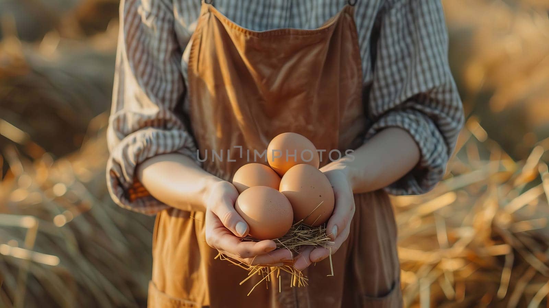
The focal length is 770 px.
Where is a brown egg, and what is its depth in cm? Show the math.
Position in the image: (308, 194)
Edge pixels: (293, 166), (323, 223)
Apparent size = √((323 - 293)² + (223 - 166)²) = 64 px
Real size ≈ 6.0 cm
Depth = focal length × real size / apparent size = 770 × 6.0 / 64 = 72.2 cm
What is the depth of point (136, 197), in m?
0.810
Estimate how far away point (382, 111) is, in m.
0.813
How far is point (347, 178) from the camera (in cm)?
73.8
